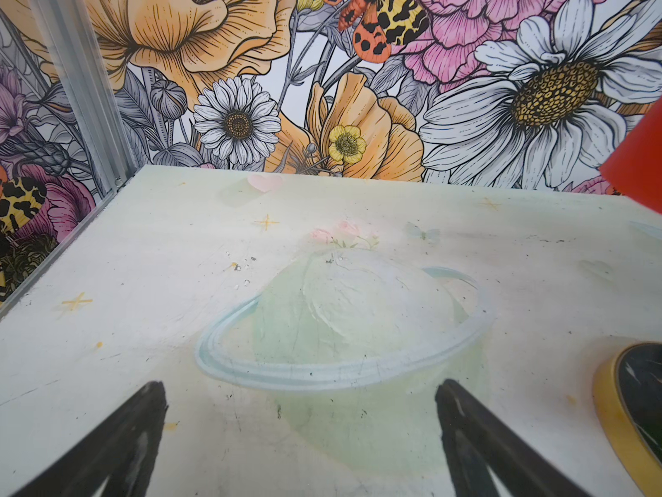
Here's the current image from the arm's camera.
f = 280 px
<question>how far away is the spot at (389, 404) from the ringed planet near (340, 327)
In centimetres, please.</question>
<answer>about 6.4cm</answer>
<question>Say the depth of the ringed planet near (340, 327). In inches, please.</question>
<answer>about 9.7in</answer>
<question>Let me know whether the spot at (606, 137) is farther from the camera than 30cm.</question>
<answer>yes</answer>
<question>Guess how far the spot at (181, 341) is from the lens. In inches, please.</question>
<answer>about 8.4in</answer>
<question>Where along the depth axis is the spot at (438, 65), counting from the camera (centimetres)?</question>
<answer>about 38.3cm</answer>
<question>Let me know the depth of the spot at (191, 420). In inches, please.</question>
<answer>about 7.0in</answer>
